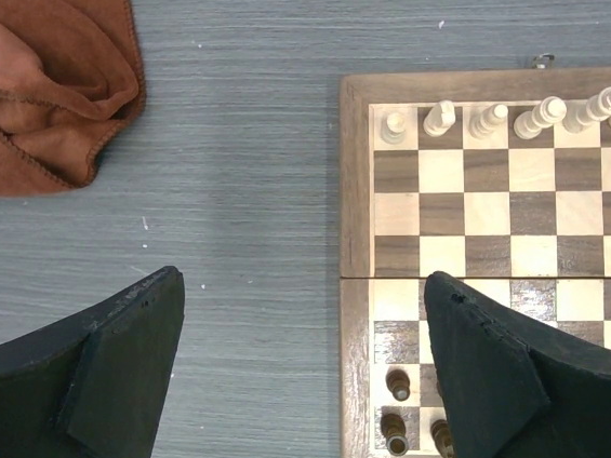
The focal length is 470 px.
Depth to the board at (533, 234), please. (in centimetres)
Roughly 31.4 centimetres.
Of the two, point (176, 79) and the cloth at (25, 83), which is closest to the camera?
The cloth at (25, 83).
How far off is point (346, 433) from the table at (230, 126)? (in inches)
Roughly 9.5 inches.
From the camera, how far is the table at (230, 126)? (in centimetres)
Roughly 36.1 centimetres.
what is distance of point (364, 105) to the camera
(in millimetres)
Roughly 327 millimetres.
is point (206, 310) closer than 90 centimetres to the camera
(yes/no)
Yes.
